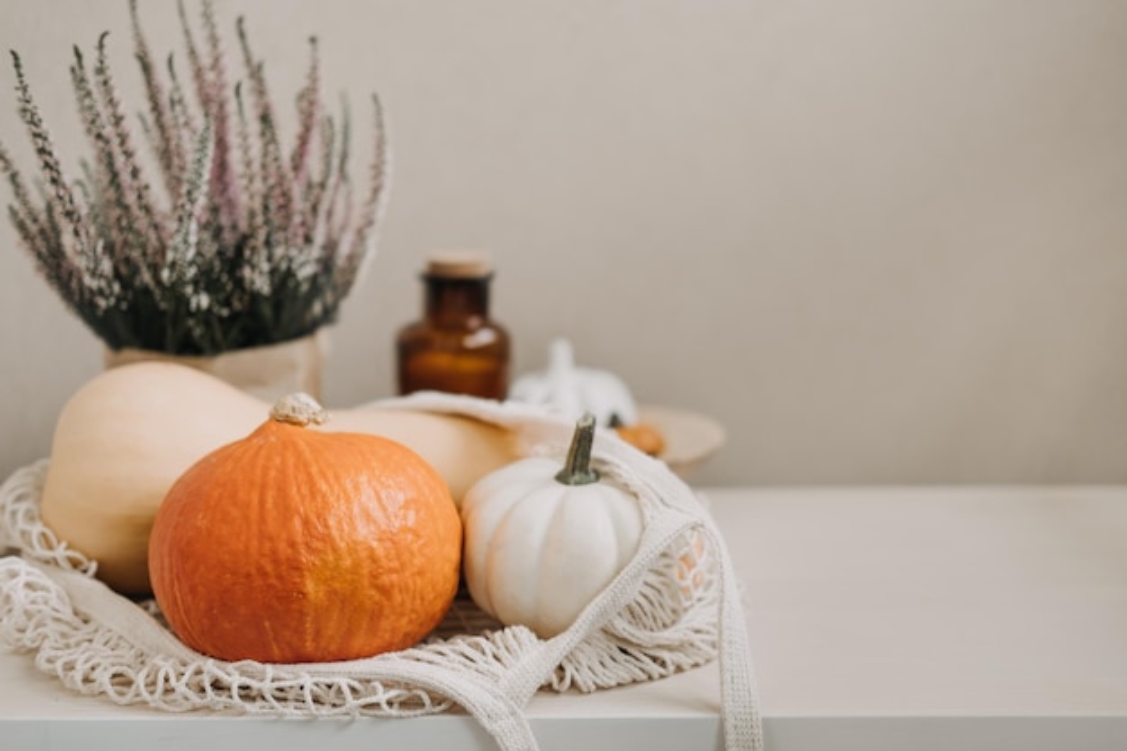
To pick up the amber glass jar at (456,332), how wide is it across?
Options: 0.135 metres | 0.070 metres
Answer: 0.070 metres
What's the span of the white pumpkin stem at (580,454) along its longest direction?
Options: 0.019 metres | 0.037 metres | 0.075 metres
Answer: 0.037 metres
Which one is closer up, the amber glass jar at (456,332) or the white pumpkin at (546,537)?
Options: the amber glass jar | the white pumpkin
Answer: the white pumpkin
Exceeds 0.1 metres in width: the orange pumpkin at (305,546)?
Options: Yes | No
Answer: Yes
Give an estimate of the overall length of the beige gourd at (186,427).
Options: 0.479 metres | 0.247 metres | 0.128 metres
Answer: 0.247 metres
How wide must the gripper open to fit around the beige gourd at (186,427)?
Options: 0.122 metres | 0.260 metres | 1.188 metres | 0.556 metres
Answer: 0.122 metres
Width of the white pumpkin at (546,537) greater than 0.043 metres?
Options: No | Yes
Answer: Yes
Distance of the white pumpkin stem at (580,454) from the lens?
Options: 0.495 metres | 0.950 metres | 0.134 metres | 0.258 metres
Answer: 0.950 metres
